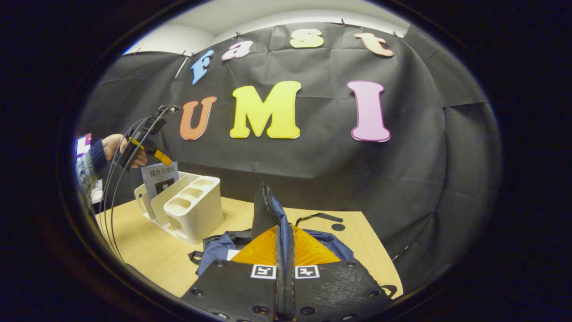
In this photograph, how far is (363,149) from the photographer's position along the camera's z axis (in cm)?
50.0

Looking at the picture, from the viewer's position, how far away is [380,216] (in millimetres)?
558

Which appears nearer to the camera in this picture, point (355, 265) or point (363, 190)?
point (355, 265)

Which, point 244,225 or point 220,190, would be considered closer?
point 244,225

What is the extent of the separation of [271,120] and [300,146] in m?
0.187

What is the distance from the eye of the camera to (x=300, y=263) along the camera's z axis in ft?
0.253

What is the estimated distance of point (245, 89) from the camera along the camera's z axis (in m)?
0.621

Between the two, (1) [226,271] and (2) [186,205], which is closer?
(1) [226,271]

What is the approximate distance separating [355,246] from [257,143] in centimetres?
62.1

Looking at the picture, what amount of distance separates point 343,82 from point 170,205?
2.731ft

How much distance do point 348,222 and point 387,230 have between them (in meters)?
0.262

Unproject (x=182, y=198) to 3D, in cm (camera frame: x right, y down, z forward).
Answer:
(-32.2, 8.5, 38.3)

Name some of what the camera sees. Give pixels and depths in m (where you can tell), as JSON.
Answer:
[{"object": "wooden table", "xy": [147, 250]}, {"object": "dark blue schoolbag", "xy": [219, 243], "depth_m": 0.360}, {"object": "book", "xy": [160, 178]}, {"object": "bookshelf", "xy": [196, 210], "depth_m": 0.359}]

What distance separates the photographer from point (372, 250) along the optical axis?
13.87 inches

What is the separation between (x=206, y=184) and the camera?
0.489 m

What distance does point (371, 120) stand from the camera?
17.53 inches

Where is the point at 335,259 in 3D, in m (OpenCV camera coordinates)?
(0.035, 0.064, 0.078)

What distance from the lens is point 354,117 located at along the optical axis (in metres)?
0.476
